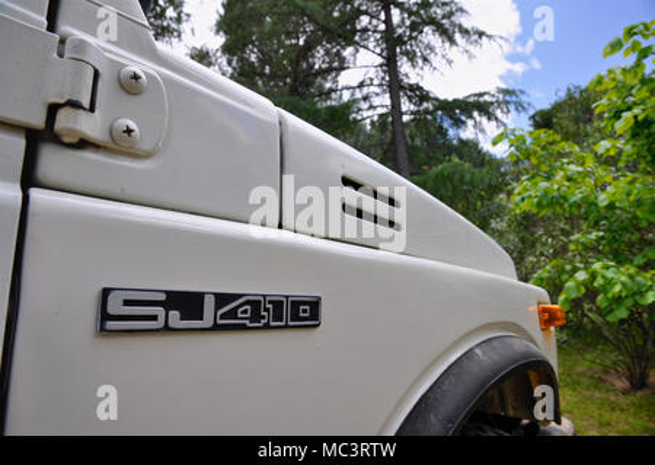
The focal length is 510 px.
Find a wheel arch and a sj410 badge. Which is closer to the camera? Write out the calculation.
Wheel arch: pixel (483, 387), depth ≈ 56.7 cm
Sj410 badge: pixel (203, 311), depth ≈ 38.5 cm
Comparison: 38.5 < 56.7
Closer to the camera: sj410 badge
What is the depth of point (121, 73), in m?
0.380
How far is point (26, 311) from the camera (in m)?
0.326
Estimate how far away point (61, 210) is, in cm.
34.1
